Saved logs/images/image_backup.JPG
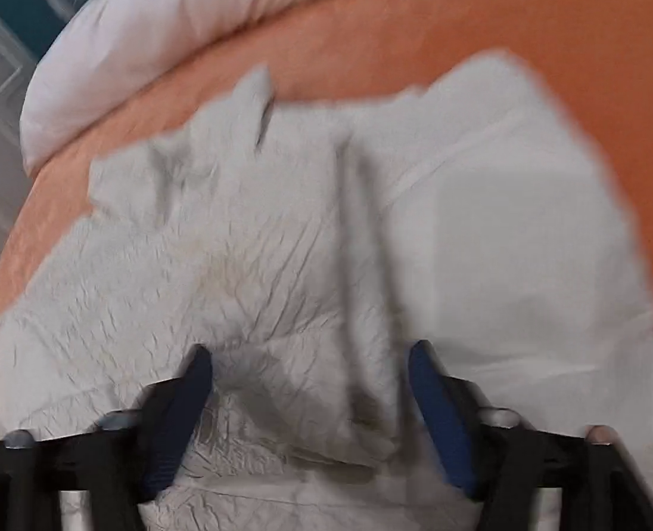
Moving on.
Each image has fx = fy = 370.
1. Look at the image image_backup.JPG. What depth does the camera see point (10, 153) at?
I'd say 107.0 cm.
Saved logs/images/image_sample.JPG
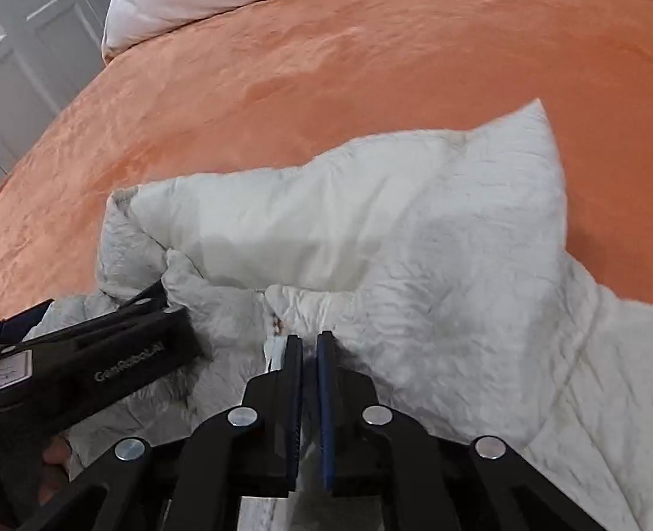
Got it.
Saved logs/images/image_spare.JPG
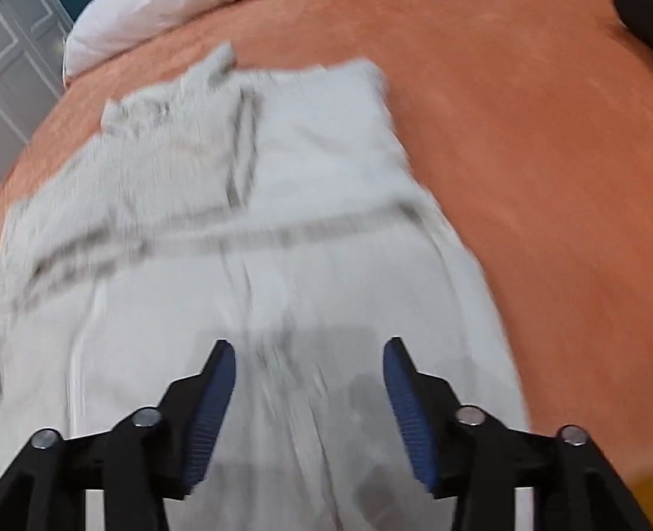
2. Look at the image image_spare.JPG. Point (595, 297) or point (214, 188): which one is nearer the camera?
It's point (595, 297).
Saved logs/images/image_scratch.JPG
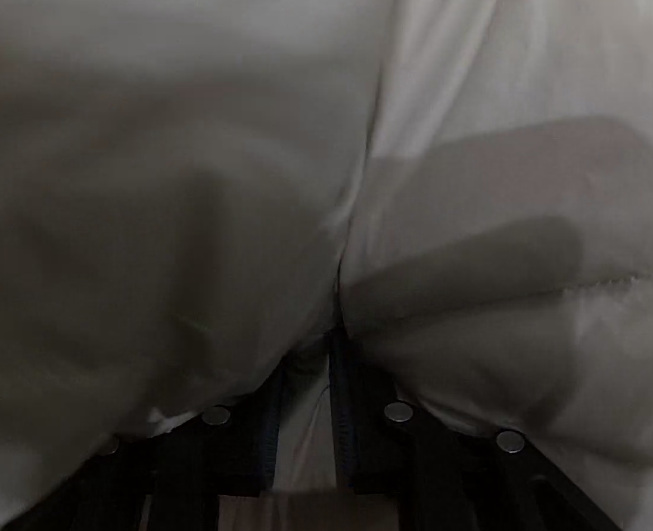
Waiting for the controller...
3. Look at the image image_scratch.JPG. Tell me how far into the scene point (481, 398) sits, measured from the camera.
Its depth is about 8.3 cm.
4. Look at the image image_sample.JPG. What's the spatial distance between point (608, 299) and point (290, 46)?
The distance is about 35.2 cm.
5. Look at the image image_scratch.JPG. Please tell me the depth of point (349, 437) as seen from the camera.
7.3 cm.
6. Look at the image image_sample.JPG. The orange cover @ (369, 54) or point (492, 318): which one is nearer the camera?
I'd say point (492, 318).
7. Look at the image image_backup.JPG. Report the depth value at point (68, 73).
Depth: 51.9 cm.
